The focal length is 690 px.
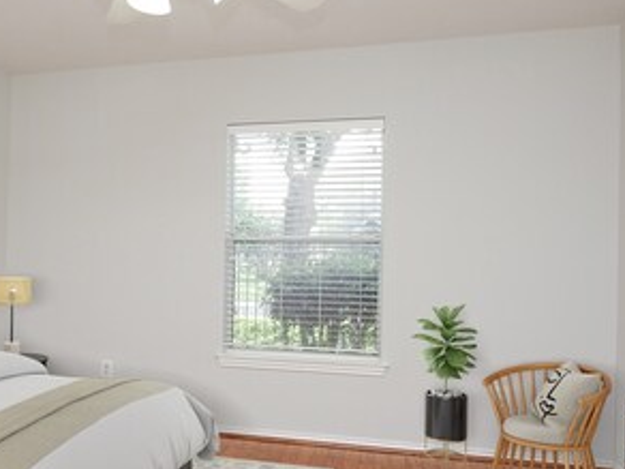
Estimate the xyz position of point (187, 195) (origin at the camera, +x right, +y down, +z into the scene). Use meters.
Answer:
(-0.96, -0.29, 5.19)

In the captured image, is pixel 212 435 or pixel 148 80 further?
pixel 148 80

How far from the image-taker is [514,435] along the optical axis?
4.16 meters

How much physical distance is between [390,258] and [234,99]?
1624 millimetres

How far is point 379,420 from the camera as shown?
4967 millimetres

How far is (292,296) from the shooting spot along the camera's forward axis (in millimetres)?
5167

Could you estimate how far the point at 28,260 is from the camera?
5.35 m

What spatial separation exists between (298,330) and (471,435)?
4.39 feet

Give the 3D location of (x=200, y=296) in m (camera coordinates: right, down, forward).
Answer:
(-0.86, 0.47, 5.15)

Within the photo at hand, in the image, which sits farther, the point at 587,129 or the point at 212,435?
the point at 587,129

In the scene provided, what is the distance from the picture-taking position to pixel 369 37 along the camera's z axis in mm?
4831

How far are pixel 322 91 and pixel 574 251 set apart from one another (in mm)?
1971

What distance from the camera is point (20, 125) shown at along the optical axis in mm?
5407

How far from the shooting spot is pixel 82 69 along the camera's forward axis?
531cm

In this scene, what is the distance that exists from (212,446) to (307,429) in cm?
125

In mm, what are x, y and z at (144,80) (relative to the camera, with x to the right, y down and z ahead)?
(-1315, -1205, 5259)

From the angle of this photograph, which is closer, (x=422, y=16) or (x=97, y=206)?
(x=422, y=16)

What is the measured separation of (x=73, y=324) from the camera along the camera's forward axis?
17.3 ft

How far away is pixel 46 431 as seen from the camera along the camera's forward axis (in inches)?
102

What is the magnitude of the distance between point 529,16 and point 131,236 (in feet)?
10.1

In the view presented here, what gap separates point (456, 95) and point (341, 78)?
0.78m
